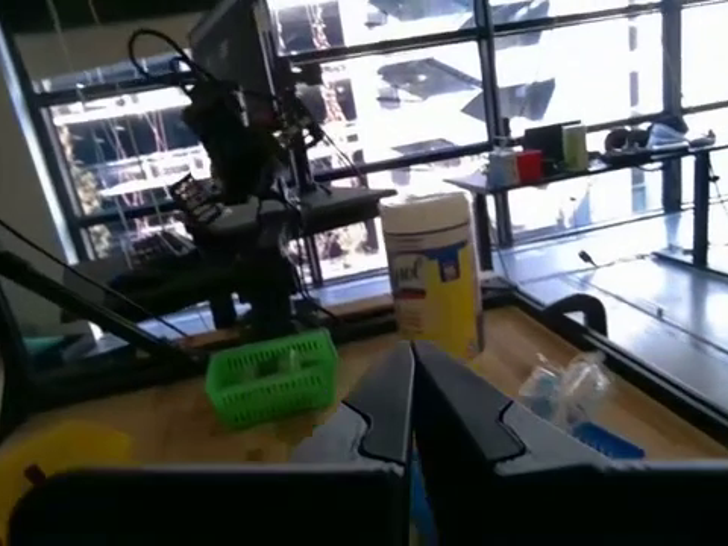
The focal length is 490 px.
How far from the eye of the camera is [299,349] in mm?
621

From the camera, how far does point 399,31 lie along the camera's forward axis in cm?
334.9

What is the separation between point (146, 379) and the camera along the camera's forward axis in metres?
0.70

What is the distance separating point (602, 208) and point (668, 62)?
1.21 meters

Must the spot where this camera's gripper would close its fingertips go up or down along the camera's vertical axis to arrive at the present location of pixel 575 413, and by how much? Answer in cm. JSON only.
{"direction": "down", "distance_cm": 8.8}

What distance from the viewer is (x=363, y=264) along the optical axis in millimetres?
3467

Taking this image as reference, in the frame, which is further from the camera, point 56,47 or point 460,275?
point 56,47

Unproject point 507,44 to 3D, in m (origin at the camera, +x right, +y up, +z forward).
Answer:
(1.020, 1.623, 3.465)

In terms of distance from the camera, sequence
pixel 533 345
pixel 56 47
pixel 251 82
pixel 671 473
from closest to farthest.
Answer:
1. pixel 671 473
2. pixel 533 345
3. pixel 251 82
4. pixel 56 47

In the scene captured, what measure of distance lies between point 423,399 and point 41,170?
3.60 m

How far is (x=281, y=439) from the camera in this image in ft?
1.71

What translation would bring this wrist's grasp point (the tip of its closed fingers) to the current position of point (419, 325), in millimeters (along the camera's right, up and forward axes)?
(52, -42, 460)

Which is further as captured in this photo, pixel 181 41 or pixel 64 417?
pixel 181 41

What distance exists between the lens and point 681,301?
250.8 centimetres

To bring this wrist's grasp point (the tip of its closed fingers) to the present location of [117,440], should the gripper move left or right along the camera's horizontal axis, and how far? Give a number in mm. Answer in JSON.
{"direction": "left", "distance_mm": 247}

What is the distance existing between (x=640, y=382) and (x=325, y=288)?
301.7 centimetres

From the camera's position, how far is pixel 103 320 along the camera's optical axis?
2.241 feet

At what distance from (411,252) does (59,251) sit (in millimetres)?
3189

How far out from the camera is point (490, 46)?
344.6 centimetres

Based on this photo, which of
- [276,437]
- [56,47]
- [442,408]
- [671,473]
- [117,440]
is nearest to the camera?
[671,473]

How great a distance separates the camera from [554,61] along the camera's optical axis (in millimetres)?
3533

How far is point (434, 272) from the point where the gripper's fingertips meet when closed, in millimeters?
439

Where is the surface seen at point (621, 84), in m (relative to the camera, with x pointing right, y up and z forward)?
(1.929, 1.415, 3.633)

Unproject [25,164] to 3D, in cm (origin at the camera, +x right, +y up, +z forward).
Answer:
(-201.7, 64.5, 292.7)

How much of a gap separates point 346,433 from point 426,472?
32mm

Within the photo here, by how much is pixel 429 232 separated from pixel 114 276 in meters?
0.77

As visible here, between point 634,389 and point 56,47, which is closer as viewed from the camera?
point 634,389
